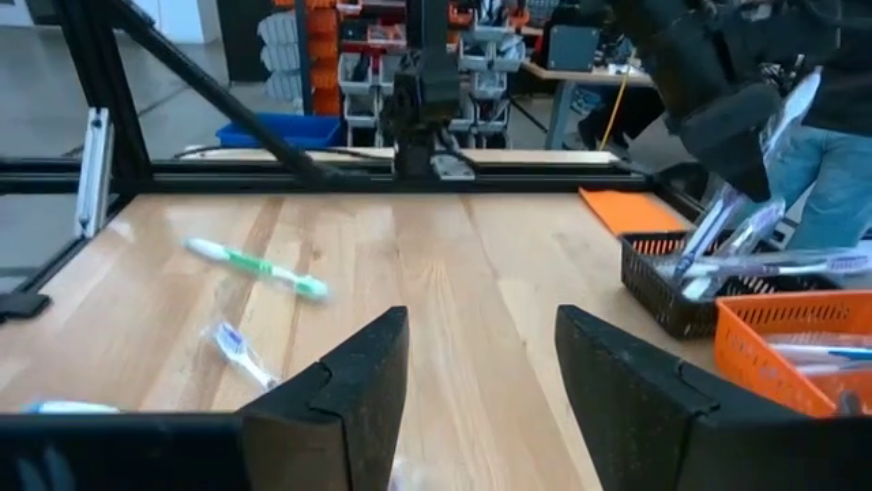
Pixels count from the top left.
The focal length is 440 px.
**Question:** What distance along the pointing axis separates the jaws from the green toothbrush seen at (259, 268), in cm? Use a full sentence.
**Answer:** Projected onto the approach axis, the distance from the fingertips to the green toothbrush seen at (259, 268) comes to 29.8 centimetres.

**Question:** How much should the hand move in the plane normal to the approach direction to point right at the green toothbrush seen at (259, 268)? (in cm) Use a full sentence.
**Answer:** Move the gripper 18.6 centimetres to the left and 11.4 centimetres down.

